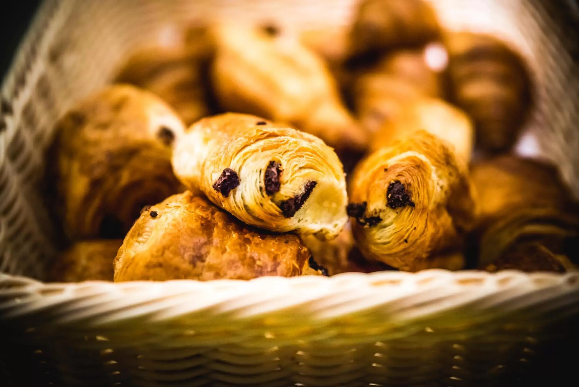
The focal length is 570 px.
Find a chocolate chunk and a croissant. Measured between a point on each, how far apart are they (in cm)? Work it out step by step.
Chocolate chunk: pixel (297, 200), depth ≈ 21.0 cm
Croissant: pixel (204, 245), depth ≈ 21.6 cm
Gap in the image plane ≈ 3.9 cm
Depth gap = 21.6 − 21.0 = 0.6 cm
Straight-line distance = √(gap in the image plane² + depth gap²) = √(3.9² + 0.6²) = 3.9 cm
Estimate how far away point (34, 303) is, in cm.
19.8
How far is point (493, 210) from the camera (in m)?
0.280
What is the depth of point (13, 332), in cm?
20.4
